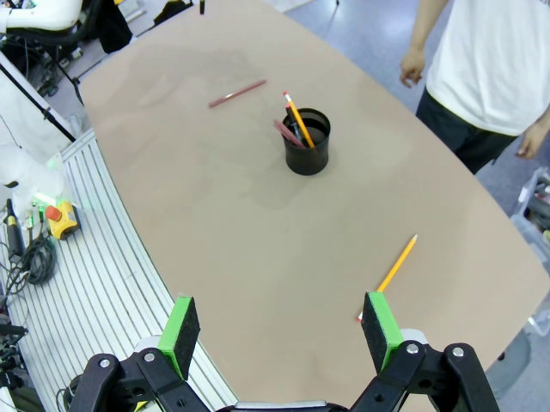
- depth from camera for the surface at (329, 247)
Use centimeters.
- 53.2 centimeters
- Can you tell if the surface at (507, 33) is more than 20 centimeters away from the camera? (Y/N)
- Y
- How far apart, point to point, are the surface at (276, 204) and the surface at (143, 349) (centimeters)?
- 46.8 centimeters
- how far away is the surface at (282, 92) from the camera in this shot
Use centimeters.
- 65.4 centimeters
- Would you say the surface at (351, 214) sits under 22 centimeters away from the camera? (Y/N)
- N
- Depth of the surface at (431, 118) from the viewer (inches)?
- 30.3 inches
